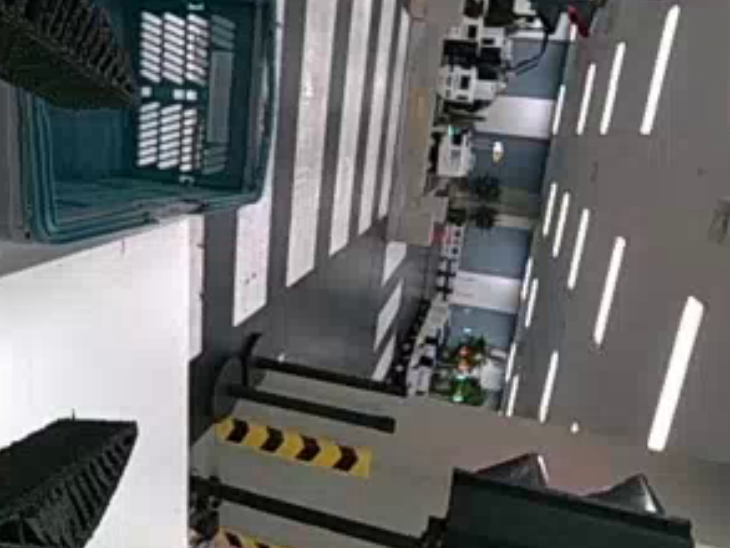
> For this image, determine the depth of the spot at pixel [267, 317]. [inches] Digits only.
126.5
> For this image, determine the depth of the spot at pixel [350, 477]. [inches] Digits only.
103.9
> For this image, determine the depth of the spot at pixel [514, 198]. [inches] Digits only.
513.9
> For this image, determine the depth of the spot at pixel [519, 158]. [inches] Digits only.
505.8
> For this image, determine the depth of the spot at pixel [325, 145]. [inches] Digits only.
146.6
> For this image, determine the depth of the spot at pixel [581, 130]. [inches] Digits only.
387.8
